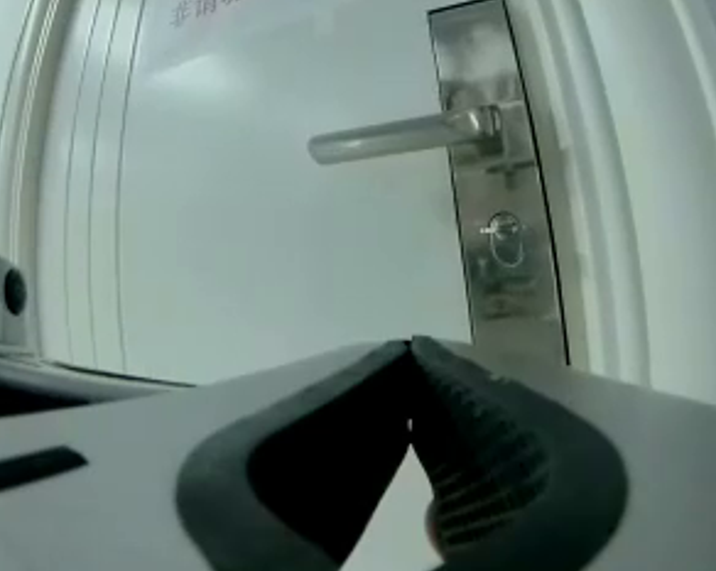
Q1. Please compare the plate located at (494, 67) and the surface at (530, 390) and say which is nearer to the camera.
A1. surface at (530, 390)

Q2. Please compare the surface at (422, 143) and the surface at (82, 197) and say which is nearer to the camera.
A2. surface at (422, 143)

Q3. Please compare the surface at (297, 238) and the surface at (403, 89) and say which is nearer to the camera.
A3. surface at (403, 89)

Q4. Please compare the surface at (400, 192) and the surface at (548, 133) and say which is nearer to the camera.
A4. surface at (548, 133)

Q5. Compute the depth of the key located at (503, 251) in camera coordinates. (in centimetres)
A5. 25.0

